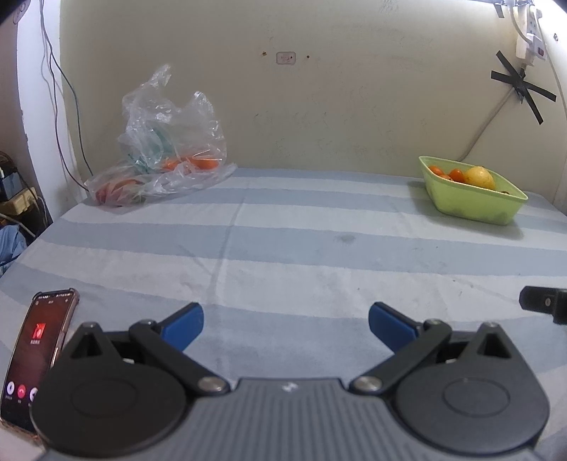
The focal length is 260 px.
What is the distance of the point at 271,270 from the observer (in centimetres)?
25.6

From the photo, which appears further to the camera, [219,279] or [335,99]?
[335,99]

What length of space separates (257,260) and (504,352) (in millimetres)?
234

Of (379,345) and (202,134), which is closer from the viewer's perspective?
(379,345)

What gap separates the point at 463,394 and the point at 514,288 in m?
0.263

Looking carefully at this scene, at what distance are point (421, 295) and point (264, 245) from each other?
0.560ft

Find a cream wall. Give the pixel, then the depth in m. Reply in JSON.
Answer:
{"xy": [319, 106], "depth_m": 0.451}

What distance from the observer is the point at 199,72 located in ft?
1.371

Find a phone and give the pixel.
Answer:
(35, 351)

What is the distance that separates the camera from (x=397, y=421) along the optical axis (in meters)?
0.045

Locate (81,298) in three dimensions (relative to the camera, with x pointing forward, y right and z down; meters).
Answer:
(0.218, -0.227, 0.060)

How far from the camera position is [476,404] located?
0.140 ft

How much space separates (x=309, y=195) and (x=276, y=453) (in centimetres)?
37.8

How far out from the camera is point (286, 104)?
454mm

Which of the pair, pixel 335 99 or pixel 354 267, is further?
pixel 335 99

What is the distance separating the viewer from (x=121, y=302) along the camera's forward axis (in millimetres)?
218

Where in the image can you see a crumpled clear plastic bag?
(167, 142)

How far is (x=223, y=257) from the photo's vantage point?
0.274 m

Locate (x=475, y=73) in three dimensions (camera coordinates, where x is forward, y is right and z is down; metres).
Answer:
(0.354, 0.381, -0.349)

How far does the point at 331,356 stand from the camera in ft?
0.583
